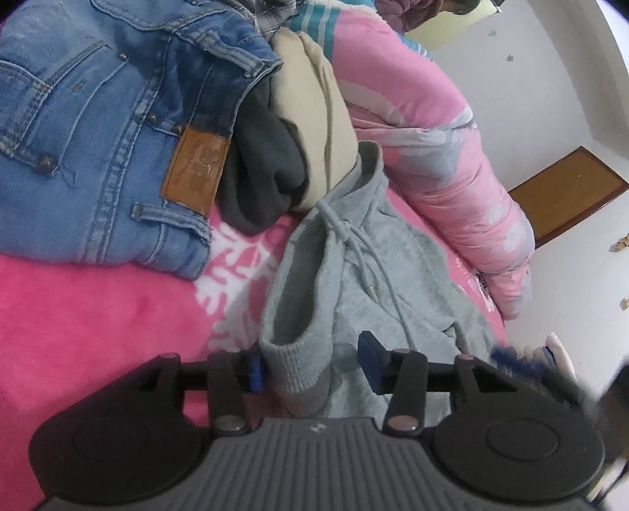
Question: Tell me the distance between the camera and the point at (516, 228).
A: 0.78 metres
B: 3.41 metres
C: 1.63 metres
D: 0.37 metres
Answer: A: 0.78 metres

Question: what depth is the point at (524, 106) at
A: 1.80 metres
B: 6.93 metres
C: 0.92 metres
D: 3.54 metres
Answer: A: 1.80 metres

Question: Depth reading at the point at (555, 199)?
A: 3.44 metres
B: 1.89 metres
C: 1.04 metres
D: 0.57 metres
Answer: B: 1.89 metres

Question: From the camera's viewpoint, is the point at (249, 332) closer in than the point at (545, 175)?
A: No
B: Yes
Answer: B: Yes

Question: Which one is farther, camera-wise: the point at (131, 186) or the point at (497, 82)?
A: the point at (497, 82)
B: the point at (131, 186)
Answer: A: the point at (497, 82)

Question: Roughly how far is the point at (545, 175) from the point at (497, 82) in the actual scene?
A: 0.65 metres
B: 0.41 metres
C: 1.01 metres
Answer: C: 1.01 metres

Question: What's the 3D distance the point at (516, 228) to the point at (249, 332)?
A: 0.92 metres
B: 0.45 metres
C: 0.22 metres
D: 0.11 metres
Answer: A: 0.92 metres

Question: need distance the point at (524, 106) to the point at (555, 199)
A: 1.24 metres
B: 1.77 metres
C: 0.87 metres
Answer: C: 0.87 metres

